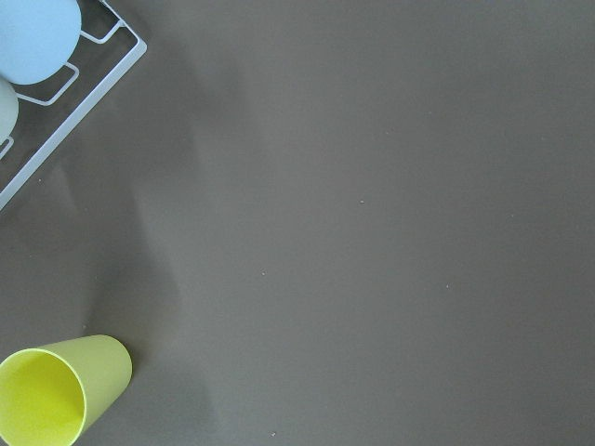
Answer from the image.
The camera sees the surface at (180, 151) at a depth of 14.5 in.
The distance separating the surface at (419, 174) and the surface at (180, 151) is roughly 7.8 in.
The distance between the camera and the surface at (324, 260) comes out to 13.8 in.
